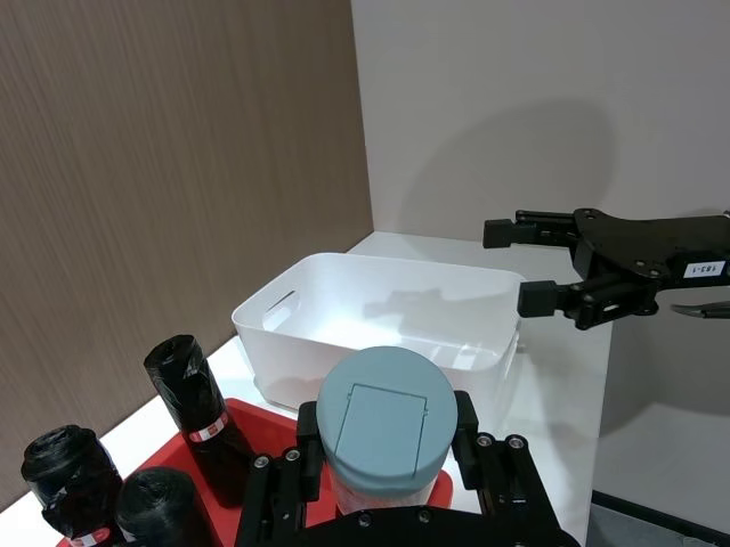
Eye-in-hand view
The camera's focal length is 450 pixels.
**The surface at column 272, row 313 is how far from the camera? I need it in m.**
0.588 metres

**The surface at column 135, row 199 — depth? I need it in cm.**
50.9 centimetres

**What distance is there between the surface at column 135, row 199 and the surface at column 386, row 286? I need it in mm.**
328 millimetres

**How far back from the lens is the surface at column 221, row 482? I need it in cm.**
38.6 centimetres

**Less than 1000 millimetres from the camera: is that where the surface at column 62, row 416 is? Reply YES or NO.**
YES

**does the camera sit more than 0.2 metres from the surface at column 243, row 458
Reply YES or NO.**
YES

